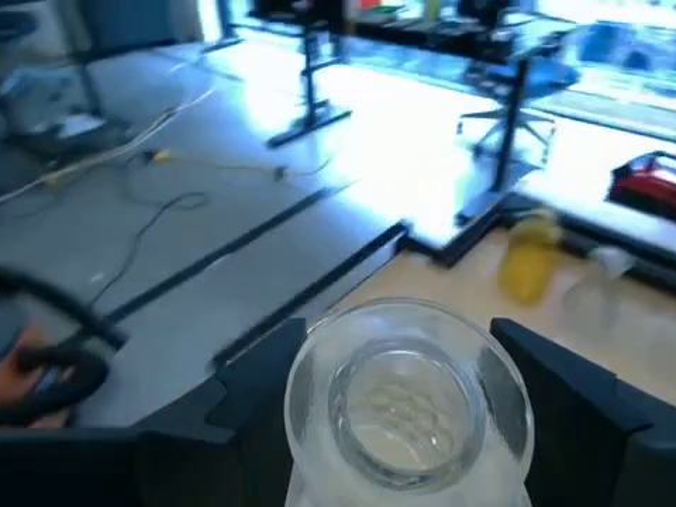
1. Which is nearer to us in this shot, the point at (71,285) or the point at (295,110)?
The point at (71,285)
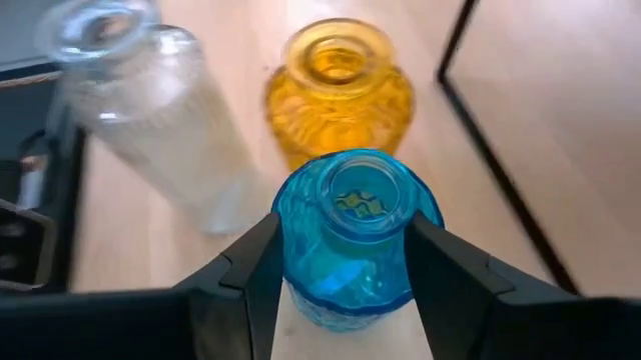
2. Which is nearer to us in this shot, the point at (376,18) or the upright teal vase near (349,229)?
The upright teal vase near (349,229)
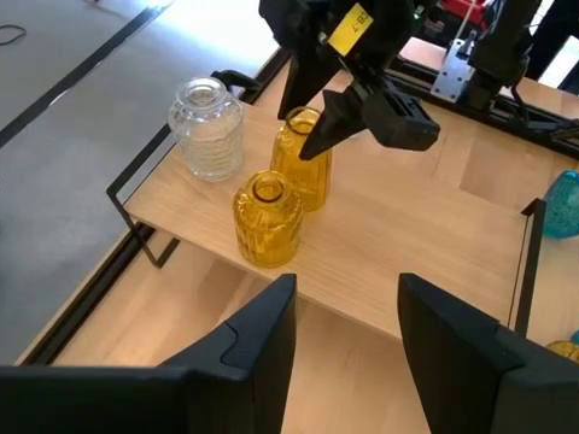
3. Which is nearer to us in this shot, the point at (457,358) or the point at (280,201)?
The point at (457,358)
